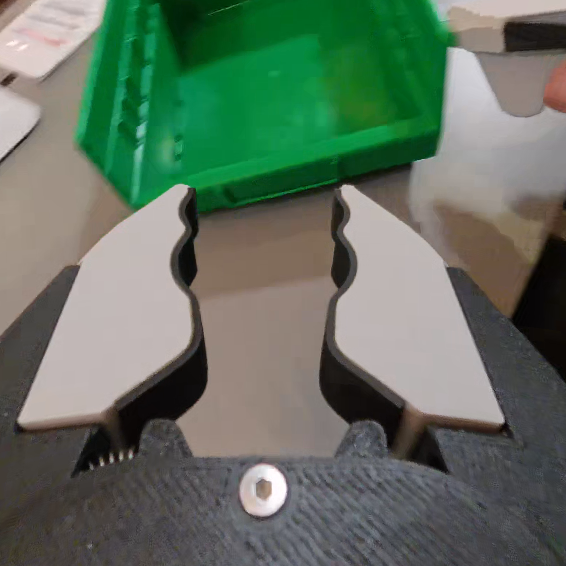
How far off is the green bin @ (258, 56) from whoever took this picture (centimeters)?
35.2

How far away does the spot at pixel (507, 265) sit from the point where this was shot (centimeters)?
23.5

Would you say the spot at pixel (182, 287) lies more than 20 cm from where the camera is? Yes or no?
no

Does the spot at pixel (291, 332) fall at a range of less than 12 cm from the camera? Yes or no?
no

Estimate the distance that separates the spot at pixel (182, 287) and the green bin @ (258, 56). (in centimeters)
34.6

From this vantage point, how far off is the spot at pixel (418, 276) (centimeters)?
9.1

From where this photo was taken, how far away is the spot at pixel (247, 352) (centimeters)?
25.5

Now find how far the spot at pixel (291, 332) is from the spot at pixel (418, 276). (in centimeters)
16.7

